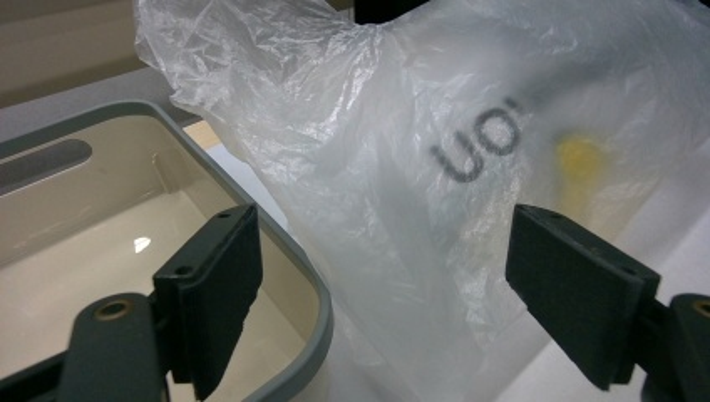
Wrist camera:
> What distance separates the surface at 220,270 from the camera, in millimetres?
about 75 mm
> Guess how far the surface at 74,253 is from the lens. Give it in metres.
about 0.284 m
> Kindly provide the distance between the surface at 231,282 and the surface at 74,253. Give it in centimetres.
about 28.1 cm
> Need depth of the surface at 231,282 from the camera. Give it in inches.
about 3.2 in
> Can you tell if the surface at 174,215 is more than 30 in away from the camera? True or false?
false
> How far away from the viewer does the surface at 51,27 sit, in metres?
about 1.155 m
